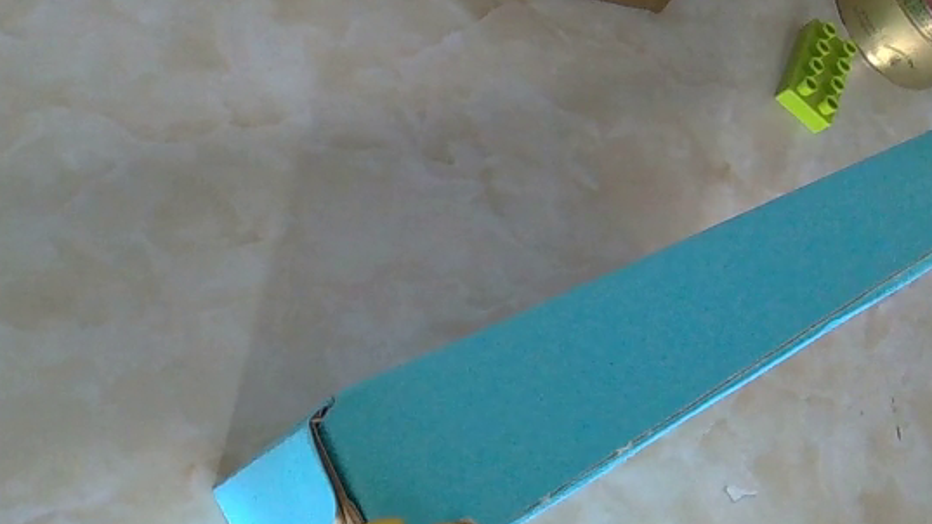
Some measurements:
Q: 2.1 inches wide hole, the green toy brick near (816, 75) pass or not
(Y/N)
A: Y
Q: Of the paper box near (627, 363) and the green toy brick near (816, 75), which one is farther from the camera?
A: The green toy brick
